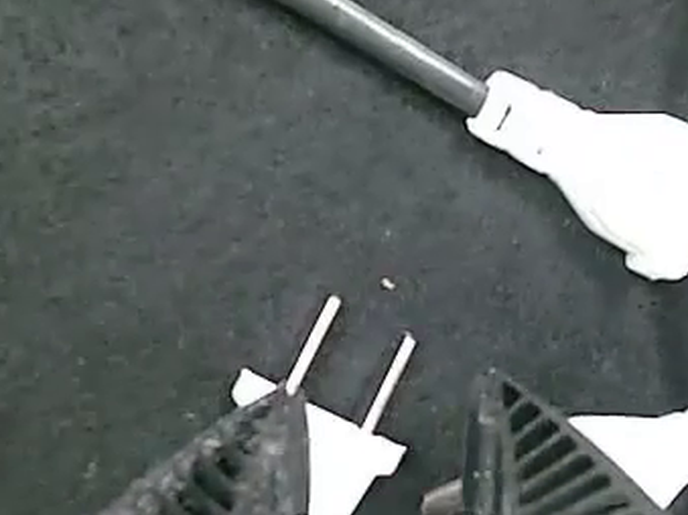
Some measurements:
The camera is separated from the white two-prong plug at (337, 457) by 132 millimeters.
As far as I can tell, point (116, 307) is 123 millimeters from the camera.
From the viewpoint of this photo, point (59, 9) is 119 millimeters away.
The distance from the camera to point (9, 124) is 118 millimeters.
A straight line from point (124, 157) to the white two-prong plug at (337, 457) would be 51 millimeters long.
Along the camera's viewing axis, point (124, 157) is 122 millimeters out.
From the viewpoint of this photo, point (526, 230) is 138 millimeters away.
The camera is separated from point (21, 53) by 118 millimeters.
